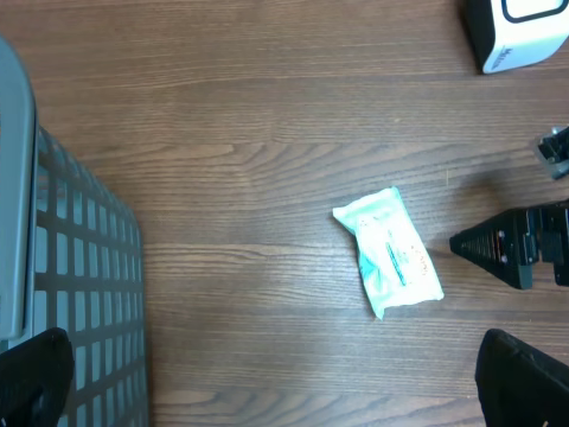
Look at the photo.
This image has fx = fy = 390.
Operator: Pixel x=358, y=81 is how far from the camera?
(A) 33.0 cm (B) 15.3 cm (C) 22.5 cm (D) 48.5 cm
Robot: D
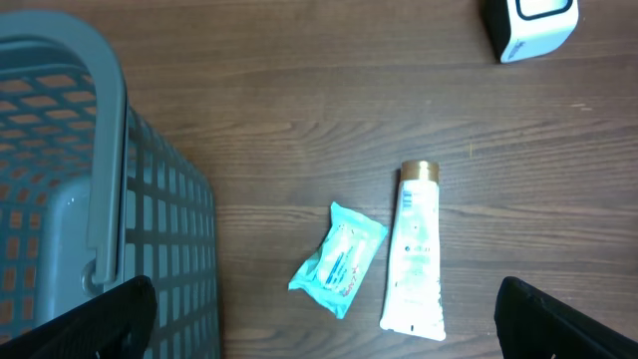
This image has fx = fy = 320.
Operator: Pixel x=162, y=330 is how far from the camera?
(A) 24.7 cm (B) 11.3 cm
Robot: A
